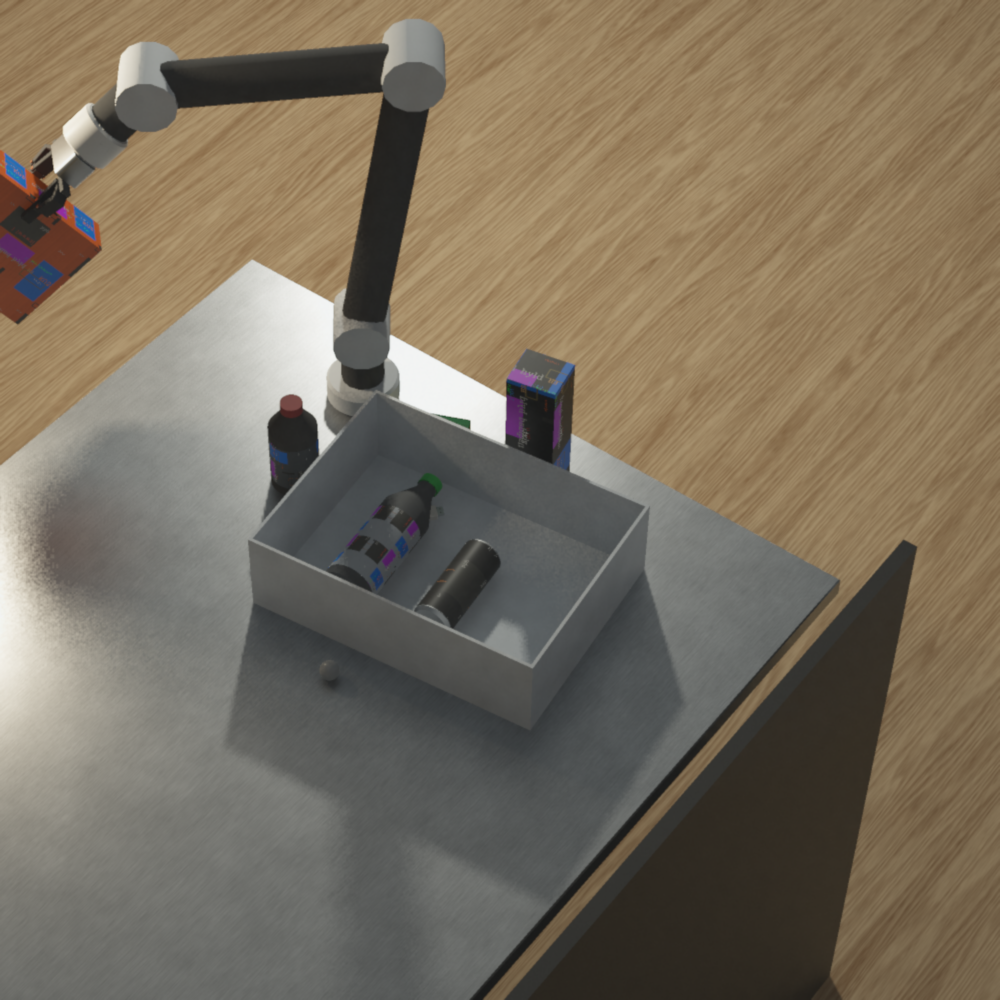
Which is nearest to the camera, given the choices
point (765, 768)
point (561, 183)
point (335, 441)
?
point (765, 768)

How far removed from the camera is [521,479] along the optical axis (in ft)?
10.863

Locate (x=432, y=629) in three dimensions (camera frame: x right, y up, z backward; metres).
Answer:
(-0.081, -0.155, -3.096)

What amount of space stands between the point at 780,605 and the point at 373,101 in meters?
2.318

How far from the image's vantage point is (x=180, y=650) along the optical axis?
10.522 feet

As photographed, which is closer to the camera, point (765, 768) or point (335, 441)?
point (765, 768)

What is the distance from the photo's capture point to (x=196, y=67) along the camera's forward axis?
3.139 metres

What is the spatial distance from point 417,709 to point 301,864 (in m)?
0.262

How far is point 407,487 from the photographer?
11.135ft

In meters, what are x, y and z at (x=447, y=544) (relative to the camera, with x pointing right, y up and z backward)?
(-0.068, -0.057, -3.328)

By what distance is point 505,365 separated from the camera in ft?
15.695

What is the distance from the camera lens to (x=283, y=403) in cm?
329.9

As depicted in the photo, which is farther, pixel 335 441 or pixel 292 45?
pixel 292 45

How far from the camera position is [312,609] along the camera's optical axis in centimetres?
320.2

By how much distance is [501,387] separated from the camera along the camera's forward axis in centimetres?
474.5

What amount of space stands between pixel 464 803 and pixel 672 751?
0.859 ft

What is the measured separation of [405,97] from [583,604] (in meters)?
0.644
